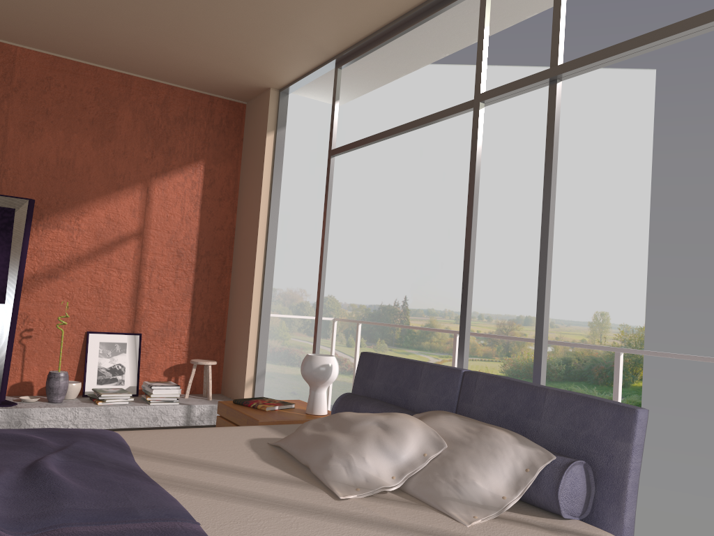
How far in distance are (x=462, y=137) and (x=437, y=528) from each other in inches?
854

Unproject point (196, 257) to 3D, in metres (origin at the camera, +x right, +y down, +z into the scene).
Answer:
(-1.53, -0.10, 5.89)

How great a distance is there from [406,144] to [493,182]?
11.2ft

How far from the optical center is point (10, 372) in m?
5.05

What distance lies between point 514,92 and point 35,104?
4054 millimetres

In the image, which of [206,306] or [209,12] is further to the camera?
[206,306]

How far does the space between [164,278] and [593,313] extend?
18660mm

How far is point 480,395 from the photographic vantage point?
259 centimetres

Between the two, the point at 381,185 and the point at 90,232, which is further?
the point at 381,185

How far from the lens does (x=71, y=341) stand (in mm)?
5299

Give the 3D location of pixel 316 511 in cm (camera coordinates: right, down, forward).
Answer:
(-12, 74, 188)

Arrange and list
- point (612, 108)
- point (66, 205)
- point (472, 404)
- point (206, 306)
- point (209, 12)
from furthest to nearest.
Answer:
point (612, 108) > point (206, 306) > point (66, 205) > point (209, 12) > point (472, 404)

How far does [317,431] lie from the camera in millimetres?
2491

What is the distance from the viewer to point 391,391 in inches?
122

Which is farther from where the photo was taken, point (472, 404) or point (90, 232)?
point (90, 232)

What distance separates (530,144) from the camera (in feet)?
72.7

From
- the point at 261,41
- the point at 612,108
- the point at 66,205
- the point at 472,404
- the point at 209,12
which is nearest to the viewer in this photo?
the point at 472,404

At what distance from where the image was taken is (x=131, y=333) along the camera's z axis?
554 cm

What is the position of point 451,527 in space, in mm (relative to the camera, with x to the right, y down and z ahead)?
(279, 765, 1826)

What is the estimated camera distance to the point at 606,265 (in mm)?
21506

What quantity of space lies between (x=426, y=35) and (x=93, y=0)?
2.32m

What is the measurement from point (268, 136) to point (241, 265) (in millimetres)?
1233

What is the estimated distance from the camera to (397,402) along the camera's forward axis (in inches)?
119
